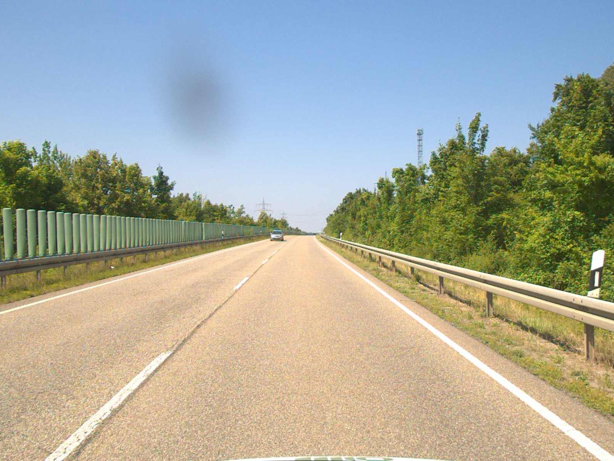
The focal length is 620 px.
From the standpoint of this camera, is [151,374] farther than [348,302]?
No

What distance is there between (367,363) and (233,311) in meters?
4.75

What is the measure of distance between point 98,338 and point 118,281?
9943 mm

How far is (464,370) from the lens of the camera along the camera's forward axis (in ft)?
22.7

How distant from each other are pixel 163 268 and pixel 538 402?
65.0 feet

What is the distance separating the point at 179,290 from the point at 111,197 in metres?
32.6

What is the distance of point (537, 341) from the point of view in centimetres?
903

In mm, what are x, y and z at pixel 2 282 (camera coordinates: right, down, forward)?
(-7287, 1186, 14889)

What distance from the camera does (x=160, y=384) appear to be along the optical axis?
611 cm

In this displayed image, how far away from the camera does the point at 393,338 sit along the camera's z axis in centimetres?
890

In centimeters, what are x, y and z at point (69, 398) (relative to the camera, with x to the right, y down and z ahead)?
(-215, 145, 563)

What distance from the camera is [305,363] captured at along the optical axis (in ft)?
23.4

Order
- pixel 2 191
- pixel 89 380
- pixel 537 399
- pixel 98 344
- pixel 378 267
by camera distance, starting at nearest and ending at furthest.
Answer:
pixel 537 399 < pixel 89 380 < pixel 98 344 < pixel 378 267 < pixel 2 191

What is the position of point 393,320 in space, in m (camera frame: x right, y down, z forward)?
(1.50, 1.48, 10.78)

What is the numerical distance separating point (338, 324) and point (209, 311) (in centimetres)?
278

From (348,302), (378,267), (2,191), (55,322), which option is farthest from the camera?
(2,191)

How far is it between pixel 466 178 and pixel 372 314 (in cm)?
1739

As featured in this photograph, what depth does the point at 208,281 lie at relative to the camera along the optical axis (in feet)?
60.6

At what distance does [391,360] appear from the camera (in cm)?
747

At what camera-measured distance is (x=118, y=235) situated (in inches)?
964

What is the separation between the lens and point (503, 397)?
5.82 m

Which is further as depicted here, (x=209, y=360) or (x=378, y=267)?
(x=378, y=267)

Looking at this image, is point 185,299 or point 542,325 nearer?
point 542,325
